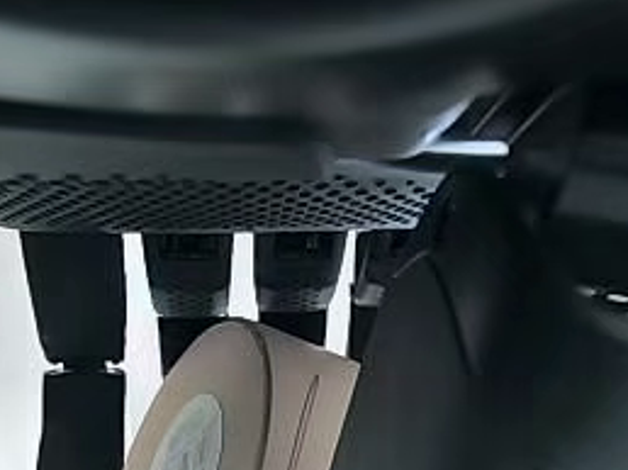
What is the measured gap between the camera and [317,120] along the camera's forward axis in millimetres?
62

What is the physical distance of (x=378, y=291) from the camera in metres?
0.160

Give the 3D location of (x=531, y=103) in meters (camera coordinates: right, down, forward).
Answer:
(0.017, -0.010, 0.062)

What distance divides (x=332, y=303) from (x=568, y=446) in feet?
0.365

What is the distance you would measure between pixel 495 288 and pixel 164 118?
0.098ft

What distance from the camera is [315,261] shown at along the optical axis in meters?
0.156

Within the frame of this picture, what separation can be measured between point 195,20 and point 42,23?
0.011 m

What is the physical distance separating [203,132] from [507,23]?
0.079ft

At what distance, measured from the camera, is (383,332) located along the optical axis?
7.5 cm

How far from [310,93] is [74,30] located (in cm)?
1.8

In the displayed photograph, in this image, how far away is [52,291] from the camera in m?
0.137

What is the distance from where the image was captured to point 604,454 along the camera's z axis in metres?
0.057

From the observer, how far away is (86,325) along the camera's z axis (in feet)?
0.467

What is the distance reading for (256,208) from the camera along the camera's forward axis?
98 mm

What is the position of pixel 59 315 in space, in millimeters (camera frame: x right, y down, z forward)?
(-50, 16, 140)

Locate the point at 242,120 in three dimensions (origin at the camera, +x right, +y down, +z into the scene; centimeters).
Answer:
(-0.6, -0.9, 6.1)

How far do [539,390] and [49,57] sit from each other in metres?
0.044

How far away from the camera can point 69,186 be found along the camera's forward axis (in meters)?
0.080
